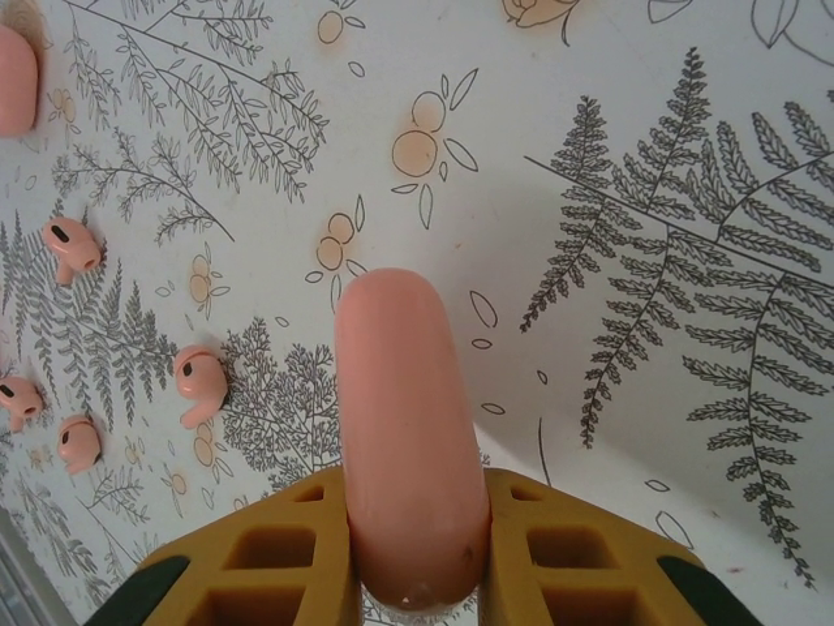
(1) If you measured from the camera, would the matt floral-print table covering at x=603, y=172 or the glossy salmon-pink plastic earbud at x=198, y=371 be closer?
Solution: the matt floral-print table covering
